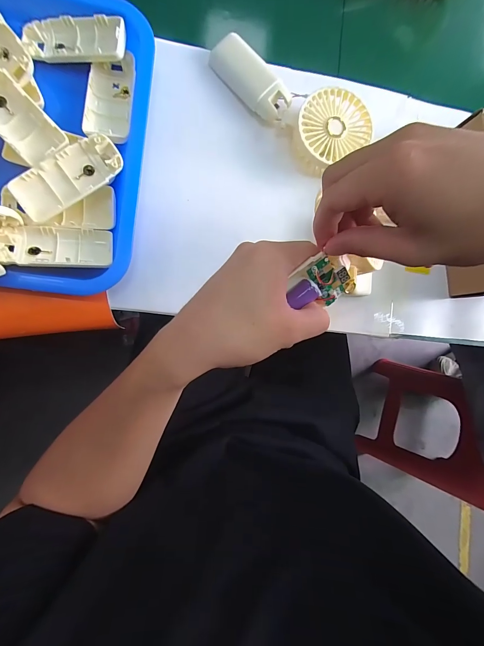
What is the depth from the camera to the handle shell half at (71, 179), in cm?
30.0
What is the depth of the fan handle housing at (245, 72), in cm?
34.3
